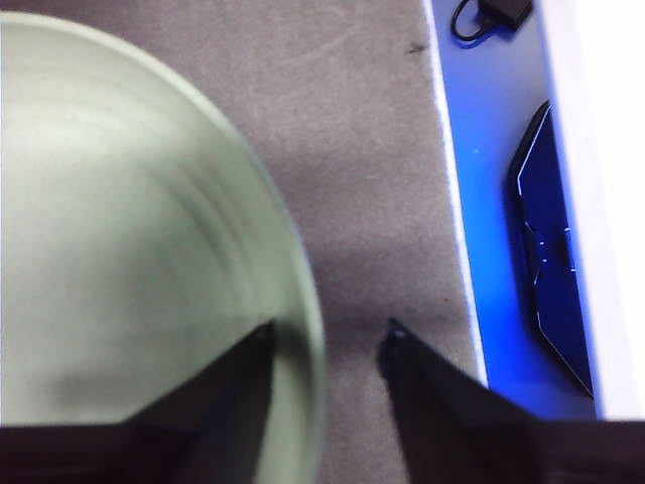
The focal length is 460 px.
Which lies at the greater depth: the point at 151,335 or the point at 128,68? Tell me briefly.
The farther one is the point at 151,335.

Give me the depth of the point at 416,47. Round it. Tell me briefly.
Close to 0.25 meters.

Determine whether the point at 32,340 is positioned at a distance of less than 0.2 meters from the camera. Answer yes or no.
yes

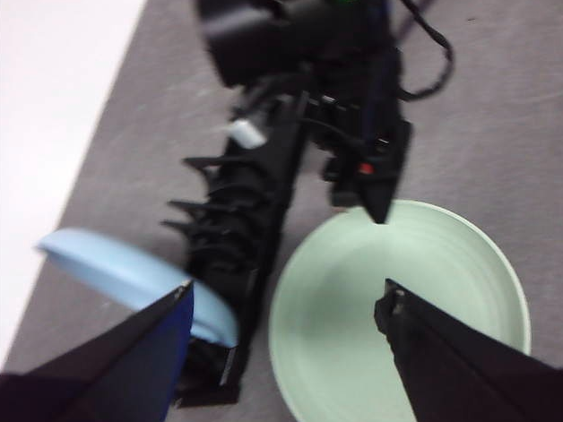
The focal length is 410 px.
Which lies at the greater depth: the point at 232,243 or the point at 2,267? Tell me briefly.
The farther one is the point at 2,267.

Give me the depth of the point at 496,76. Round it. Tell me briefly.
Close to 0.37 meters.

Determine whether the point at 18,346 is positioned at a distance of less than 1.7 meters from the camera. Answer yes or no.
yes

